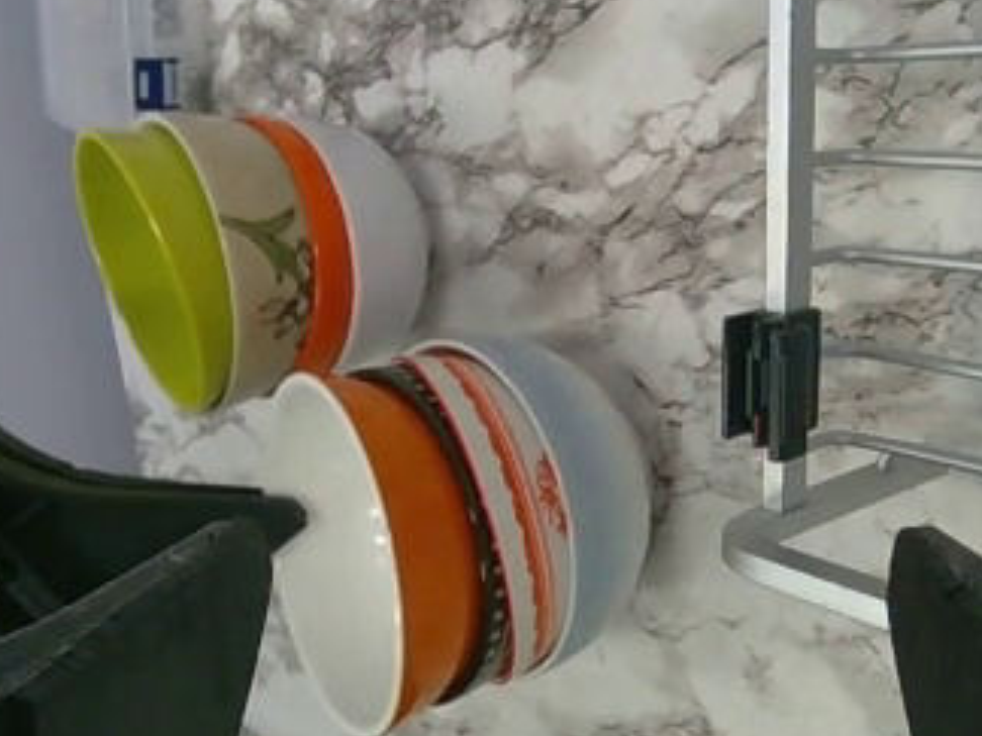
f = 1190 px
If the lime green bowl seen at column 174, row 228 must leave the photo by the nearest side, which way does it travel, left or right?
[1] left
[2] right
[1]
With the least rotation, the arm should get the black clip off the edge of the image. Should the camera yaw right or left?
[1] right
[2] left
[2]
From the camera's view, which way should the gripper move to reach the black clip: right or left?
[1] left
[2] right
[2]
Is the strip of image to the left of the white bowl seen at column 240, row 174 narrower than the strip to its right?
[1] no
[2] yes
[2]
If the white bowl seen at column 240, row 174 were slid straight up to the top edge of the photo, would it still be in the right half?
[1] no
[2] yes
[1]
